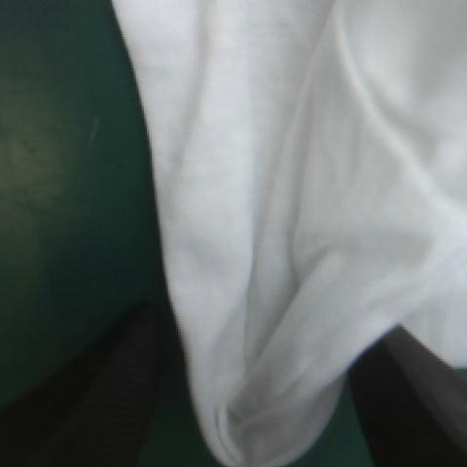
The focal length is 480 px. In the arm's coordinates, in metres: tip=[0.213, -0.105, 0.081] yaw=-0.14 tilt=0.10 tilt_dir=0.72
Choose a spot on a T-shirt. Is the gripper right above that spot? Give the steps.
T-shirt: at (258, 292)
Going straight down, the gripper lands at: (260, 335)
Gap right in the picture ≈ -0.001 m
Gap up in the picture ≈ 0.011 m
Picture right, in the arm's axes = (cos(yaw), sin(yaw)) = (cos(-0.14), sin(-0.14)) = (0.990, -0.140)
Picture up, in the arm's axes = (-sin(yaw), cos(yaw)) = (0.140, 0.990)
Move = gap right × picture right + gap up × picture up = -0.001 × (0.990, -0.140) + 0.011 × (0.140, 0.990) = (0.001, 0.011) m
Goal = tip + move = (0.213, -0.105) + (0.001, 0.011) = (0.214, -0.094) m
Length of the move = √(0.001² + 0.011²) = 0.011 m
Lined up (within 0.02 m)? 0.011 < 0.02, so yes
